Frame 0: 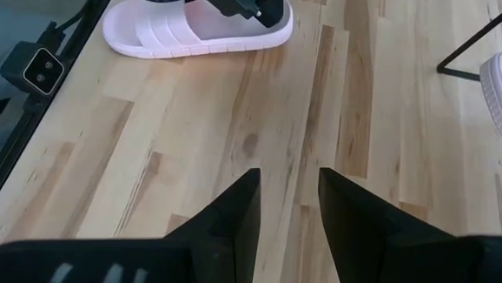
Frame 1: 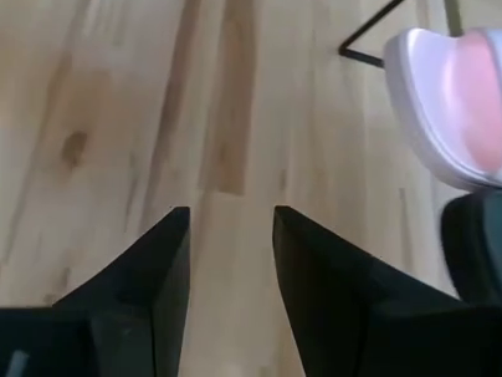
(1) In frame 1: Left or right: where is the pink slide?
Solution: right
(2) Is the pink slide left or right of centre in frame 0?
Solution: left
